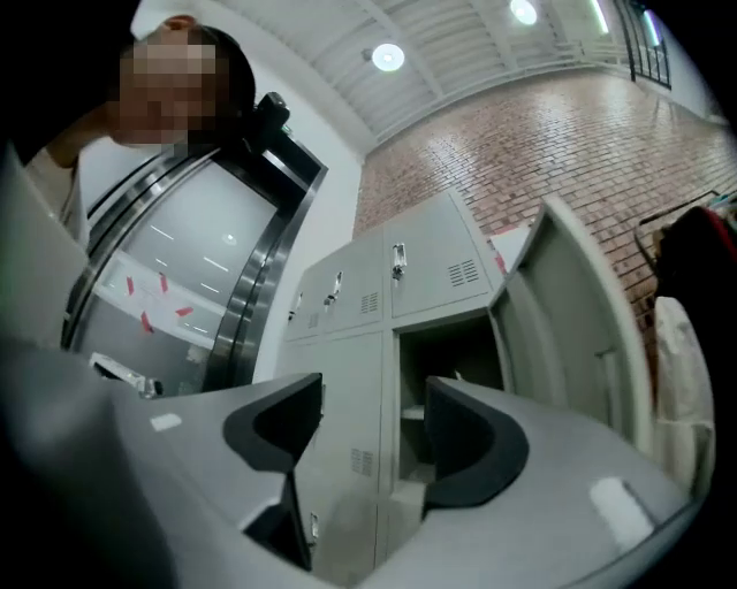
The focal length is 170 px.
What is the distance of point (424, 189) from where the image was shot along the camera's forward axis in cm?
134.8

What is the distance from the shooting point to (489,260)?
36.3cm

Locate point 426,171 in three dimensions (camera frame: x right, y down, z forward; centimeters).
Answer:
(55.2, -115.4, 144.5)

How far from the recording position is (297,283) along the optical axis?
1029 mm

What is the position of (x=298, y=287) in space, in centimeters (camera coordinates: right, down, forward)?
(-40.8, -2.4, 96.3)

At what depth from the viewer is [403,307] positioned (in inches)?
18.30

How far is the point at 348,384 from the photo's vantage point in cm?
45.8

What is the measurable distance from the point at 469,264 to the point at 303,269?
990 mm

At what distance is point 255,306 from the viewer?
761 mm

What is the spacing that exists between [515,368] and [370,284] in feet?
1.52

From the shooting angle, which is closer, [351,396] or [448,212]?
[351,396]

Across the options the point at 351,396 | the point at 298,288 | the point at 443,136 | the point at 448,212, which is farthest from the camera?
the point at 443,136

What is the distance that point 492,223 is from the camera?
0.83 m

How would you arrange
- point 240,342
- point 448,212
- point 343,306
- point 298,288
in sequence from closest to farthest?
point 448,212
point 343,306
point 240,342
point 298,288

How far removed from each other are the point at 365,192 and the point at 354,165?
99.2 centimetres

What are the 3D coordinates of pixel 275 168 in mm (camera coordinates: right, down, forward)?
(-753, -987, 1127)

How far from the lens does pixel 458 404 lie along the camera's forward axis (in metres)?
0.07

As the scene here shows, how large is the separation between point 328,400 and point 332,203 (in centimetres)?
173.0

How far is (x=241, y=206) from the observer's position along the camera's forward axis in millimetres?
1033

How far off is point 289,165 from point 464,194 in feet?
5.57

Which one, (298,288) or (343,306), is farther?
(298,288)

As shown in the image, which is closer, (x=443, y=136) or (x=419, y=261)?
(x=419, y=261)

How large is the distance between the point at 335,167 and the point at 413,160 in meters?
1.01
